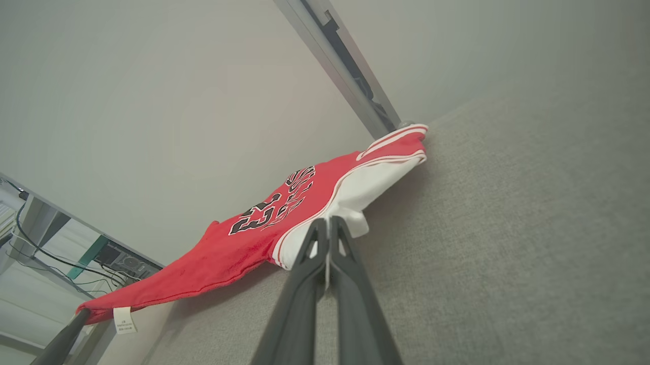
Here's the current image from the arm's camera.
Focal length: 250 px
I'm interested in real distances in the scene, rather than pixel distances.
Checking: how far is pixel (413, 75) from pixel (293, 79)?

23.5 centimeters

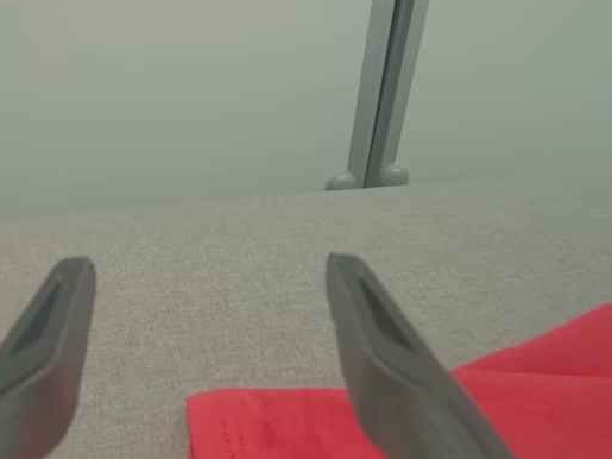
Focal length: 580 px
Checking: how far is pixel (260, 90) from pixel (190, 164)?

11.7 centimeters

